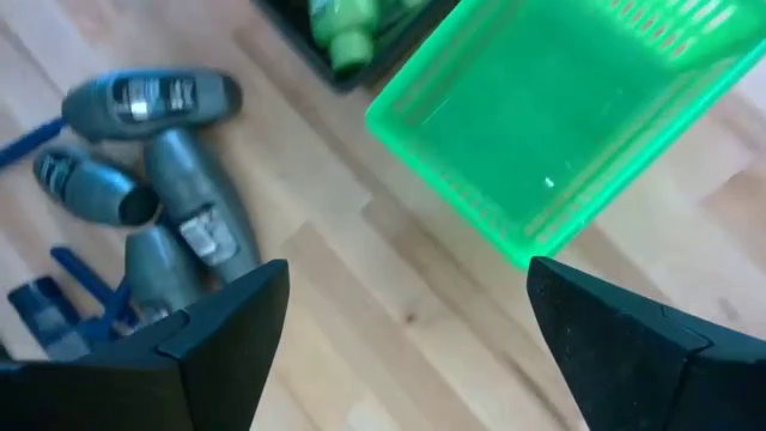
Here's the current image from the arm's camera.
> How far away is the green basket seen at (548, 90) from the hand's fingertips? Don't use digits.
Seven inches.
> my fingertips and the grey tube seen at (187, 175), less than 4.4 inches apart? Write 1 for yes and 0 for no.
0
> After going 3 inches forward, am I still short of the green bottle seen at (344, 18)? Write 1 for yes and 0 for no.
1
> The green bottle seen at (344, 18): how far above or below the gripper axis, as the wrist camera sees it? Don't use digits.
Up three inches.
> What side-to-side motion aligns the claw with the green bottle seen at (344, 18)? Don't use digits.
Left one inch.
